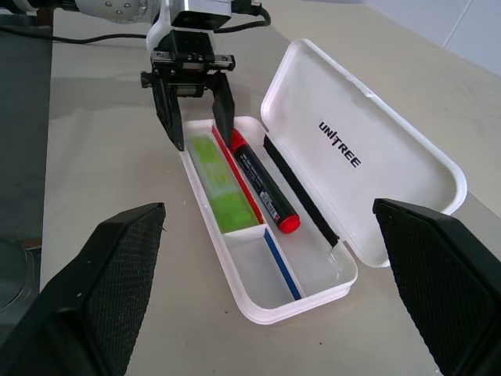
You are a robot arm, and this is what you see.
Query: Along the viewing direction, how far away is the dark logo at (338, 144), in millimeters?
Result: About 248 mm
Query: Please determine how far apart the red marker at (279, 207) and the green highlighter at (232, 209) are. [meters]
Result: About 0.037 m
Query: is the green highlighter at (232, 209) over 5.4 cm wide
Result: No
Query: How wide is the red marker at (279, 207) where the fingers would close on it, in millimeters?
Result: About 17 mm
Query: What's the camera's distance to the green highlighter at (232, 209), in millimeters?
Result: About 239 mm
